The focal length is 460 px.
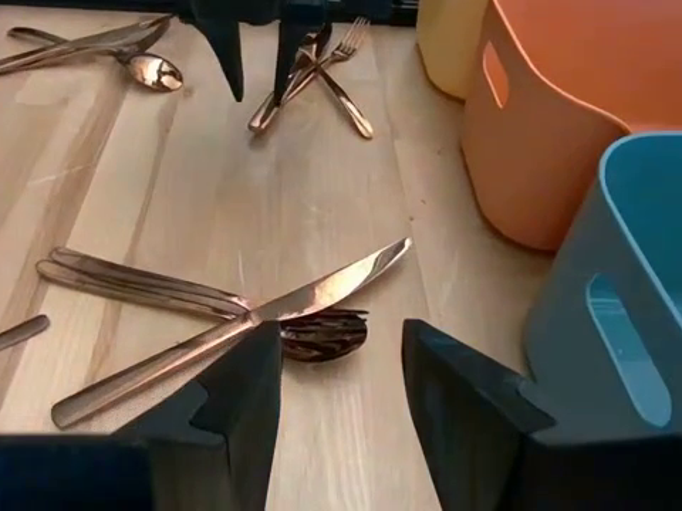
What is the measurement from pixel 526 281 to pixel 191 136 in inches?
10.71

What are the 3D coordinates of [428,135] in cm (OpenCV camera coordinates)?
(7.3, -10.2, 39.9)

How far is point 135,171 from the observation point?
0.33m

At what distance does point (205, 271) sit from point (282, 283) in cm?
4.9

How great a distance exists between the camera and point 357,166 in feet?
1.20

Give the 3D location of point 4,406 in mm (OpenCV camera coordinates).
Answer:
(-171, 77, 217)

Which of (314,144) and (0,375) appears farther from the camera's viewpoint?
(314,144)

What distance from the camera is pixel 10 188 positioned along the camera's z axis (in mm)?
308

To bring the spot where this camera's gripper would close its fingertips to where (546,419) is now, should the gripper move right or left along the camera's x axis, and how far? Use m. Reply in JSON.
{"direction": "right", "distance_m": 0.027}

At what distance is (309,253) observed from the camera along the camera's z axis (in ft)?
1.00

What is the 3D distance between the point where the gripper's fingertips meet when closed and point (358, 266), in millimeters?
187

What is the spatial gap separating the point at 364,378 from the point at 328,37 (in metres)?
0.38

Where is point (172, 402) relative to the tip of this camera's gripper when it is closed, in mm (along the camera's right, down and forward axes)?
(-25, 2, -45)

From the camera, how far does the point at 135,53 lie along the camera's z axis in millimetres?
423

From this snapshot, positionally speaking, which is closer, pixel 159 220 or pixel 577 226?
pixel 577 226

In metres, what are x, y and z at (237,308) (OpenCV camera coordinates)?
(-0.062, 0.032, 0.271)

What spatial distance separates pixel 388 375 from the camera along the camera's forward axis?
25.8cm

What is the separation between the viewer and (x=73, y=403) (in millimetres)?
222

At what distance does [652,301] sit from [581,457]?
5.43 inches

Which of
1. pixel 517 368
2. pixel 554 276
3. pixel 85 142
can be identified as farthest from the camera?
pixel 85 142

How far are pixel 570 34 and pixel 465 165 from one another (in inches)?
4.90

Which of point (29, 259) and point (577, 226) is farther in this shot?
point (29, 259)

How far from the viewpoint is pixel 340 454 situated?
228 mm

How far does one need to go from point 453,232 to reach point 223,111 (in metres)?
0.22

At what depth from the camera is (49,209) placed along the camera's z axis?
300 millimetres

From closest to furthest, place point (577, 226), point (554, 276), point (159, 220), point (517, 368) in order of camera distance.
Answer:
point (577, 226)
point (554, 276)
point (517, 368)
point (159, 220)

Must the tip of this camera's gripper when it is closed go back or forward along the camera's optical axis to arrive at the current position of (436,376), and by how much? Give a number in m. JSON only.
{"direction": "back", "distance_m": 0.023}
